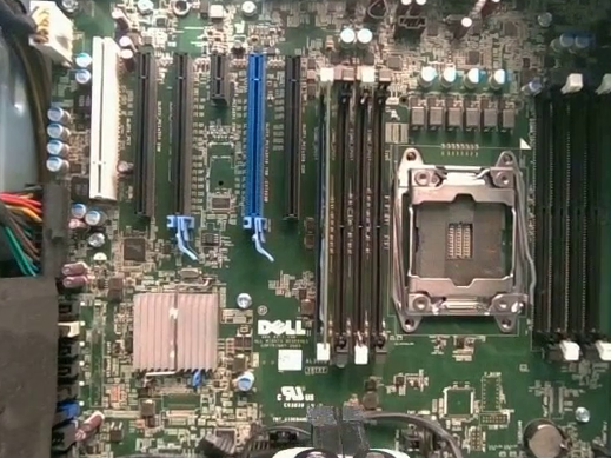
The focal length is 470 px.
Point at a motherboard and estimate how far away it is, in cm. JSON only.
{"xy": [343, 188], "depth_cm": 26.1}
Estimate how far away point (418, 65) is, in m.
0.266
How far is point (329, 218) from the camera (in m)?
0.260
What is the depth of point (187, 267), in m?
0.260
